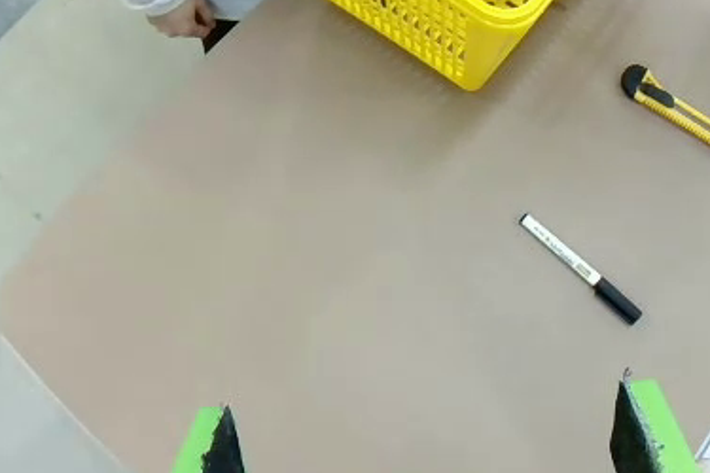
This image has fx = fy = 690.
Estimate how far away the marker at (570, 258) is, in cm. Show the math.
Actual size: about 13.5 cm
Edges: (525, 216), (636, 319)
Apparent size = sqrt((636 - 525)^2 + (319 - 216)^2) = 151 px
Depth = focal length * actual size / apparent size = 690 * 13.5 / 151 = 61.7 cm
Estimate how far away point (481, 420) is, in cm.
54.9
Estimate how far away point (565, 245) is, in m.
0.59
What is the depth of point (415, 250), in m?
0.59
